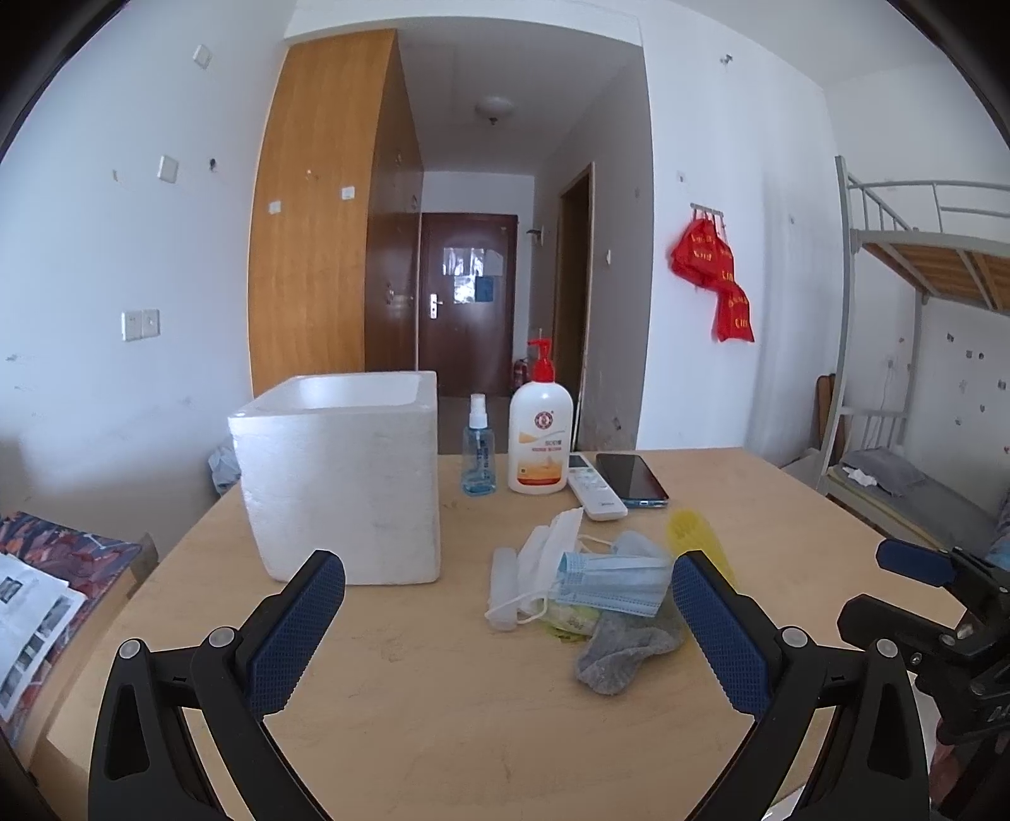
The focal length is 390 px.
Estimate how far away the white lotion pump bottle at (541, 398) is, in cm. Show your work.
Physical size ≈ 19.9 cm
Edges: (538, 495), (544, 339)
Size in pixels = √((544 - 538)² + (495 - 339)²) = 156 px
Distance = focal length · physical size / size in pixels = 390 · 19.9 / 156 = 49.7 cm
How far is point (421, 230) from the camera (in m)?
3.642
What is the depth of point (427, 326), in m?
3.998
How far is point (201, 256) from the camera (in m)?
0.995
